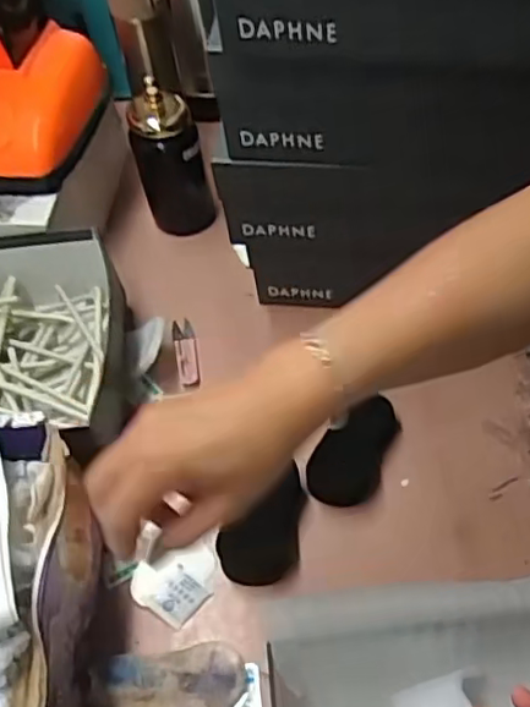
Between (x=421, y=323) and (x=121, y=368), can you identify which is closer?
(x=421, y=323)

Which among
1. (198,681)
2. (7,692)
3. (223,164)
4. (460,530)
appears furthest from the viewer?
(223,164)

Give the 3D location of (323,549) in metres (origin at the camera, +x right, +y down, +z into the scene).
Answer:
(0.055, 0.185, 0.634)

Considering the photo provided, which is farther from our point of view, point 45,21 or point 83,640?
point 45,21

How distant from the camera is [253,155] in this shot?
69.7 centimetres

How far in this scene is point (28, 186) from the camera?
2.670 ft

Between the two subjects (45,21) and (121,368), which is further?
(45,21)

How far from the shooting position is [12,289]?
853 mm

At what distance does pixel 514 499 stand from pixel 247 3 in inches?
18.07

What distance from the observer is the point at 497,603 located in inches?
19.06

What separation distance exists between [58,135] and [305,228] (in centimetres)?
29.7

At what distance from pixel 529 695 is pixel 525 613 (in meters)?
0.150

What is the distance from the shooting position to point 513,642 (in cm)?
48.4

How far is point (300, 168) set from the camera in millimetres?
696

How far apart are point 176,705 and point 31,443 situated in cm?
24.0

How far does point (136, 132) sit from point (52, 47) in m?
0.116

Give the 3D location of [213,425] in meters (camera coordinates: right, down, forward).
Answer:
(-0.025, 0.039, 0.369)

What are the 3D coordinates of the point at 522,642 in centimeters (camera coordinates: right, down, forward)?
(19.8, 22.2, 48.5)

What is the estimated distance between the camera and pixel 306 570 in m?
0.623

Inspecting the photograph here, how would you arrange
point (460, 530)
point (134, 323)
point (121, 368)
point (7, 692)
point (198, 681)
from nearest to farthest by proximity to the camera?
point (7, 692) → point (198, 681) → point (460, 530) → point (121, 368) → point (134, 323)

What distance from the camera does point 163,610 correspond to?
610 mm

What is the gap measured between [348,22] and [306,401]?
33.0cm

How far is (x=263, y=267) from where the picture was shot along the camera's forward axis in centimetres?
80.1
